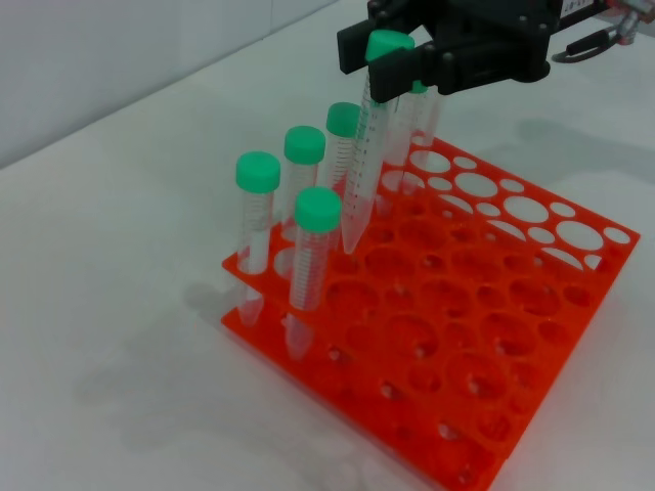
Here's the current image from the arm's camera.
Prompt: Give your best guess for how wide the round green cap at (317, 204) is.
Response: 1.9 cm

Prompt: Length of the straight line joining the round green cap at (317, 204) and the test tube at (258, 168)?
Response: 3.3 cm

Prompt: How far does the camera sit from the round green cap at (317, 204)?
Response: 26.7 cm

